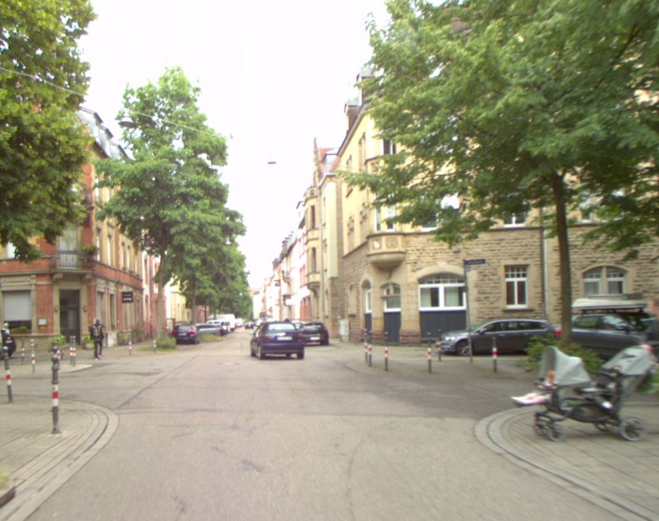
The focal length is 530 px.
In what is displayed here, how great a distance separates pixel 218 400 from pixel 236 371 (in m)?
5.88

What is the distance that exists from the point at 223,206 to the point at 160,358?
926 centimetres

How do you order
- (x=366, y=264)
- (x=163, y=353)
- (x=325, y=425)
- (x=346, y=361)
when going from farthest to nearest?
1. (x=366, y=264)
2. (x=163, y=353)
3. (x=346, y=361)
4. (x=325, y=425)

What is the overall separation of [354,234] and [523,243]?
9.69 m

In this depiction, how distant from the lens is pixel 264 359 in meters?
18.4

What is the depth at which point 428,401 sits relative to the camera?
1060cm

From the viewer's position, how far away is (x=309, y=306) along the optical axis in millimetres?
55840

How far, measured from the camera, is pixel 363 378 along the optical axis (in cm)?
1407

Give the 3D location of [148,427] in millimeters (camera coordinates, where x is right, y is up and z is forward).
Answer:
(-2725, -2475, 7423)

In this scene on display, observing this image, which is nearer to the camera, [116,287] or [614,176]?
[614,176]

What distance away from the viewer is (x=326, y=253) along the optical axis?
4384 cm

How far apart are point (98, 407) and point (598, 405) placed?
313 inches

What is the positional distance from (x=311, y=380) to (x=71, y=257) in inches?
782

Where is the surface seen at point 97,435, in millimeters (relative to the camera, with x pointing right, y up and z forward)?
(-3259, -2429, 6818)

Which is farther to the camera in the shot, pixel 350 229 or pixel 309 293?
pixel 309 293

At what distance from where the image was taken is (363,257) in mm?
30106

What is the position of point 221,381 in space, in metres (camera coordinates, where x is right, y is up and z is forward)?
(-2.74, -3.00, 12.86)

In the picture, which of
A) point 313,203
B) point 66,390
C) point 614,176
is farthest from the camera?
point 313,203

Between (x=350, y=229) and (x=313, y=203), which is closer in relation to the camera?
(x=350, y=229)

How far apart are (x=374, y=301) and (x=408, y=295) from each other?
1.90 metres

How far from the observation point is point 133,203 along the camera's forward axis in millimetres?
25203

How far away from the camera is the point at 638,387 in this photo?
22.3 ft

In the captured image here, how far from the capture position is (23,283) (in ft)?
86.3
